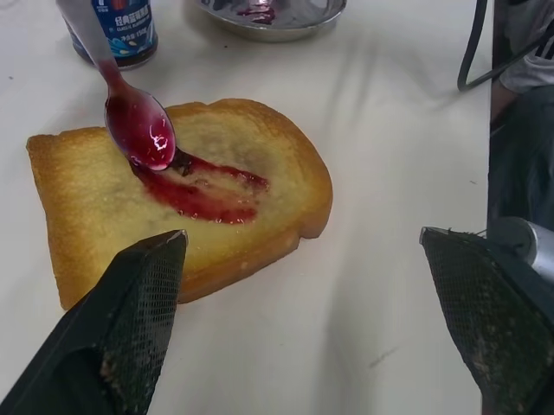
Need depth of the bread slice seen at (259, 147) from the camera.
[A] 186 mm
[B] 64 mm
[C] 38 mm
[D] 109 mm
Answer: [A] 186 mm
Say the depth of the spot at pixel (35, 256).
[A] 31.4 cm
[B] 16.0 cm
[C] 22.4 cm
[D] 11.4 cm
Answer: [B] 16.0 cm
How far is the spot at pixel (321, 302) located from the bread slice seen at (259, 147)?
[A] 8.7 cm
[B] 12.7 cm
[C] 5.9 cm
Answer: [A] 8.7 cm
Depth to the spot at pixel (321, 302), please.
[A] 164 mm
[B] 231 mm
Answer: [A] 164 mm
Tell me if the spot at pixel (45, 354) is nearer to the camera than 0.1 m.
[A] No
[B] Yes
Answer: [B] Yes
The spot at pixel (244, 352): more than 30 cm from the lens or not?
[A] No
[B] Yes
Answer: [A] No
